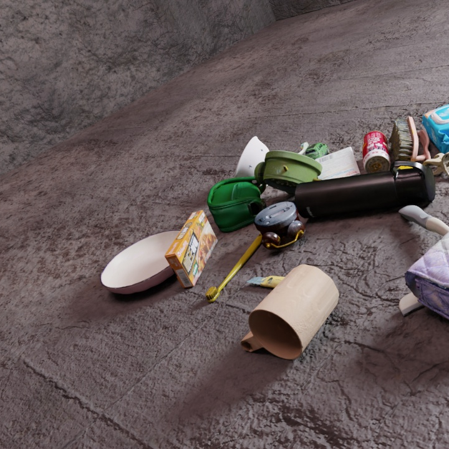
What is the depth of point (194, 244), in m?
1.05
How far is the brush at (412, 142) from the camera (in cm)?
113.0
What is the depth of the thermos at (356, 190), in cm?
100.5
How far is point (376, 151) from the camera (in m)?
1.13
